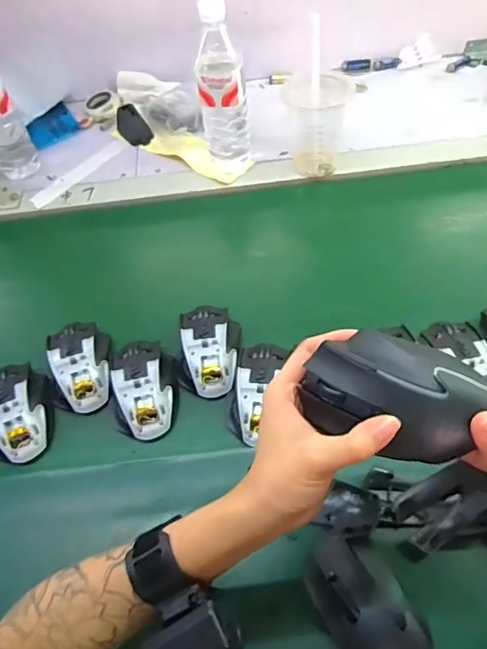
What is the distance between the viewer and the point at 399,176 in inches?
29.38

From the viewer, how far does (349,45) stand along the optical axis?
864mm

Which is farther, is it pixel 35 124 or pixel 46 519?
pixel 35 124

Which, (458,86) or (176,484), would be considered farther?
(458,86)

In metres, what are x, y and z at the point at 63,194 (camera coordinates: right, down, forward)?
(-0.279, -0.201, 0.771)

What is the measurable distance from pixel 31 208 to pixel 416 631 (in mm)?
722

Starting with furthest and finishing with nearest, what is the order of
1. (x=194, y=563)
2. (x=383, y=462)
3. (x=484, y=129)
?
(x=484, y=129) > (x=383, y=462) > (x=194, y=563)

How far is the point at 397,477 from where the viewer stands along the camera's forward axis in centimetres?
47.7

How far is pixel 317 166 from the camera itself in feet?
2.418

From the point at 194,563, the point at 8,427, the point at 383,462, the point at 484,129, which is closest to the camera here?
the point at 194,563

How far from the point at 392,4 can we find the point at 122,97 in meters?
0.480

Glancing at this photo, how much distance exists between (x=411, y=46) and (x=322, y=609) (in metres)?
0.886

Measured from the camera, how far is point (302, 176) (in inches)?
29.25

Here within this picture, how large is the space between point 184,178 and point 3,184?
0.287 metres

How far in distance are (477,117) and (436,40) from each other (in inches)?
7.43

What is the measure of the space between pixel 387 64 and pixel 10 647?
0.973 meters

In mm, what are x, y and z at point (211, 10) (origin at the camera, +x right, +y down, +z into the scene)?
(-39, -384, 608)

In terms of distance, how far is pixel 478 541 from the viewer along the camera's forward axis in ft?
1.472

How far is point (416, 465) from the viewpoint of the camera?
485mm

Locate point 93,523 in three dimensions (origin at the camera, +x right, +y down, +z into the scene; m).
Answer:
(-0.158, 0.210, 0.529)

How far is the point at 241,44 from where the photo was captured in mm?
834

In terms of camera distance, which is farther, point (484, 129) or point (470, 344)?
point (484, 129)

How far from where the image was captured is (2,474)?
52.3 cm
